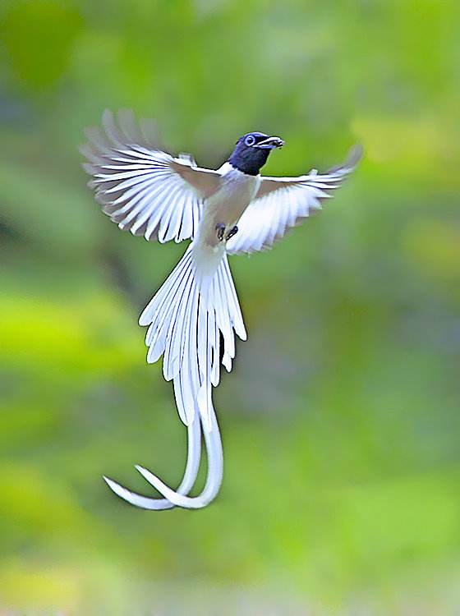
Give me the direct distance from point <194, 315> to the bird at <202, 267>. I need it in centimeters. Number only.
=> 4.4
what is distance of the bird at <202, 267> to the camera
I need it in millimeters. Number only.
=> 1215
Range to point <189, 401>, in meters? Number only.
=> 1.213
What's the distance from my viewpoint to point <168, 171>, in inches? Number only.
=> 46.0
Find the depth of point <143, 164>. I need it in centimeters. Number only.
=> 114.9
